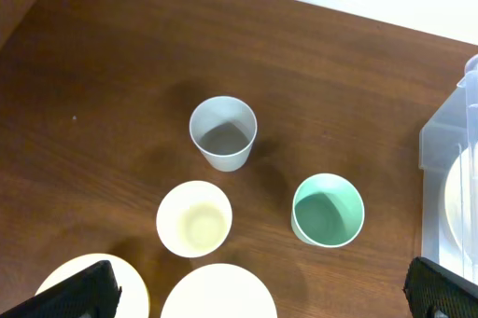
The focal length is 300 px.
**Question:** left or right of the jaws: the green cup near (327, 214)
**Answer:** That's right.

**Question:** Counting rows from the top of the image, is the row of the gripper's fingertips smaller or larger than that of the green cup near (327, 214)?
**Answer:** The row number is larger for the gripper's fingertips.

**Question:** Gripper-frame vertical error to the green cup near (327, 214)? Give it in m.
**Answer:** Move the gripper 0.154 m down.

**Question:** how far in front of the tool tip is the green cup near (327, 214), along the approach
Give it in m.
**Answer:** 0.256 m more.

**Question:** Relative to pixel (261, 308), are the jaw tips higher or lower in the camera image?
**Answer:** The jaw tips are higher in the camera image.

